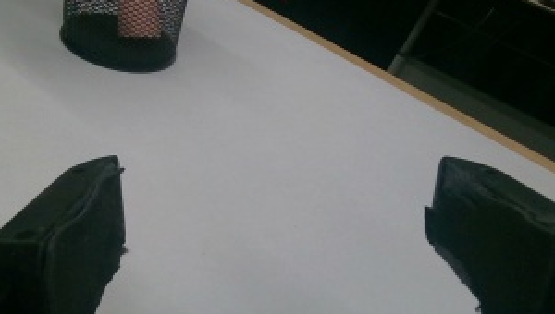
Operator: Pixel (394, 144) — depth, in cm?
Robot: Roughly 32.3 cm.
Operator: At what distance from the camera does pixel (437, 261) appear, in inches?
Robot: Roughly 8.9 in.
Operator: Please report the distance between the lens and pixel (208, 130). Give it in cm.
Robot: Roughly 24.5 cm.
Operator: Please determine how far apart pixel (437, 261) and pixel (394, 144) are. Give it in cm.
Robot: Roughly 11.7 cm.
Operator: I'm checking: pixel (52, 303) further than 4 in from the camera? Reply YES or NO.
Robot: NO.
